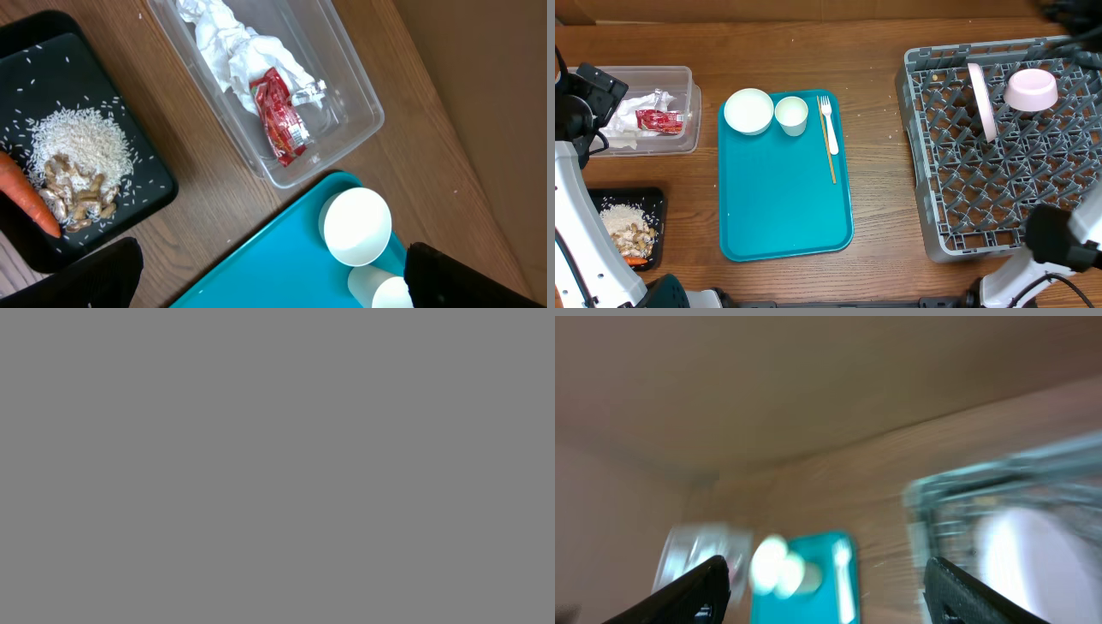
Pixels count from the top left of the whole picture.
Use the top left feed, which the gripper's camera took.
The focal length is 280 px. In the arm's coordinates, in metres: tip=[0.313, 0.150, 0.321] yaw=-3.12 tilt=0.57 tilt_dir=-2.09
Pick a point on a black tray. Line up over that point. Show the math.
Black tray: pixel (145, 184)
Going straight down, the gripper lands at: (203, 182)
Error right in the picture ≈ -0.077 m
Error up in the picture ≈ -0.001 m
Picture right, in the arm's axes = (cos(yaw), sin(yaw)) = (cos(-3.12), sin(-3.12)) = (-1.000, -0.022)
Picture up, in the arm's axes = (-sin(yaw), cos(yaw)) = (0.022, -1.000)
Move = error right × picture right + error up × picture up = -0.077 × (-1.000, -0.022) + (-0.001) × (0.022, -1.000) = (0.077, 0.003) m
New position = tip + move = (0.313, 0.150) + (0.077, 0.003) = (0.390, 0.153) m
Distance to move = √(0.077² + 0.003²) = 0.077 m
Lined up already (within 0.02 m)? 0.077 ≥ 0.02, so no
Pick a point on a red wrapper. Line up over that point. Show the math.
Red wrapper: pixel (280, 120)
Going straight down, the gripper lands at: (203, 182)
Error right in the picture ≈ 0.105 m
Error up in the picture ≈ 0.093 m
Picture right, in the arm's axes = (cos(yaw), sin(yaw)) = (cos(-3.12), sin(-3.12)) = (-1.000, -0.022)
Picture up, in the arm's axes = (-sin(yaw), cos(yaw)) = (0.022, -1.000)
Move = error right × picture right + error up × picture up = 0.105 × (-1.000, -0.022) + 0.093 × (0.022, -1.000) = (-0.103, -0.095) m
New position = tip + move = (0.313, 0.150) + (-0.103, -0.095) = (0.210, 0.055) m
Distance to move = √((-0.103)² + (-0.095)²) = 0.140 m
Lined up already (within 0.02 m)? 0.140 ≥ 0.02, so no
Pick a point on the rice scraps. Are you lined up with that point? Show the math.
Rice scraps: pixel (81, 141)
Going straight down, the gripper lands at: (203, 182)
Error right in the picture ≈ -0.154 m
Error up in the picture ≈ 0.055 m
Picture right, in the arm's axes = (cos(yaw), sin(yaw)) = (cos(-3.12), sin(-3.12)) = (-1.000, -0.022)
Picture up, in the arm's axes = (-sin(yaw), cos(yaw)) = (0.022, -1.000)
Move = error right × picture right + error up × picture up = -0.154 × (-1.000, -0.022) + 0.055 × (0.022, -1.000) = (0.155, -0.052) m
New position = tip + move = (0.313, 0.150) + (0.155, -0.052) = (0.468, 0.098) m
Distance to move = √(0.155² + (-0.052)²) = 0.163 m
Lined up (within 0.02 m)? 0.163 ≥ 0.02, so no
